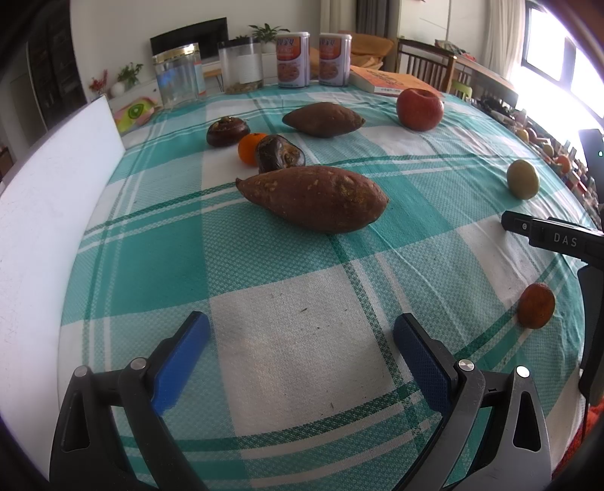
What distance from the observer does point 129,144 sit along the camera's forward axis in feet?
0.863

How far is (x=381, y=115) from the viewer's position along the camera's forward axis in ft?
0.941

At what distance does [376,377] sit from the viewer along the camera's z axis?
9.4 centimetres

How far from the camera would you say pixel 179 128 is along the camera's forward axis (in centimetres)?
27.4

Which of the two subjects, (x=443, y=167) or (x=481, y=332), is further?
(x=443, y=167)

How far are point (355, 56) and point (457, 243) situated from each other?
2.142 m

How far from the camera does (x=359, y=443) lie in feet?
0.243

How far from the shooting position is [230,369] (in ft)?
0.320

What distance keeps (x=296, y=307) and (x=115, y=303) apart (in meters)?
0.120

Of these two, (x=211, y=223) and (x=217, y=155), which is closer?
(x=211, y=223)

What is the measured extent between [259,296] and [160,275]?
6.8 cm

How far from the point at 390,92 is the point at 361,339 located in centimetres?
45.2

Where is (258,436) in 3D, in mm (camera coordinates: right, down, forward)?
(-18, 82, 78)

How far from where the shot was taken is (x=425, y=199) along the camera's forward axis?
17.1cm

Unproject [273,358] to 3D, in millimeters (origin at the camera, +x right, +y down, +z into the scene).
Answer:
(-12, 51, 101)

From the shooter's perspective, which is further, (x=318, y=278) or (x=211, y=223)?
(x=211, y=223)

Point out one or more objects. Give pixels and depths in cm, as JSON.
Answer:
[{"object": "cloth", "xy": [302, 264], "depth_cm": 13.4}, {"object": "sweet potato", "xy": [313, 198], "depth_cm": 12.6}]

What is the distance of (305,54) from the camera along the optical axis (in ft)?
1.040
